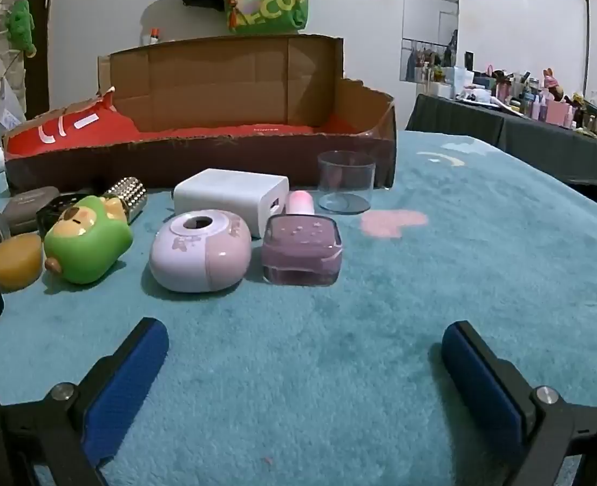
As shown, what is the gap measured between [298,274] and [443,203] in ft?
0.490

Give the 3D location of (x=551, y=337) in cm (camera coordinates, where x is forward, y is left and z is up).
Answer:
(10.7, -10.8, -4.2)

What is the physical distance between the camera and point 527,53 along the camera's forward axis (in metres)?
1.259

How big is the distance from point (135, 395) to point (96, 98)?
0.460 m

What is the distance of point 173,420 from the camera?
8.2cm

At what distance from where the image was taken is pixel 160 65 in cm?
41.3

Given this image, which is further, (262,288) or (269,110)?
(269,110)

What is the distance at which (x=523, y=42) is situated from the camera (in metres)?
1.232

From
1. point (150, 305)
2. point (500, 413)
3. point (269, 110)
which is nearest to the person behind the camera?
point (500, 413)

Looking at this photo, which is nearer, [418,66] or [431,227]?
[431,227]

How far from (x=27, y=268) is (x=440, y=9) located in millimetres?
1731

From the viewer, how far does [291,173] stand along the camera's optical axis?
0.805 feet

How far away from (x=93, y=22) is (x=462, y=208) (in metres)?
1.721

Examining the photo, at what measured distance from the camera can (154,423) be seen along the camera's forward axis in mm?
80

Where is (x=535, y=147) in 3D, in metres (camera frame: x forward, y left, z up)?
(0.832, -0.760, 0.299)

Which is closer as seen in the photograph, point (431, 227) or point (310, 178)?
point (431, 227)

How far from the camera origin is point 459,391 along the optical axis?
0.091 meters

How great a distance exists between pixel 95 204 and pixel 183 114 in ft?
1.207

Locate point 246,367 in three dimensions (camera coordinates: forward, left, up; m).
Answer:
(0.103, 0.017, -0.041)

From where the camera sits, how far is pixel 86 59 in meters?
1.168

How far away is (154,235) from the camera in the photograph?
0.594 ft

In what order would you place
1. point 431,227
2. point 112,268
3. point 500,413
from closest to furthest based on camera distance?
point 500,413 < point 112,268 < point 431,227
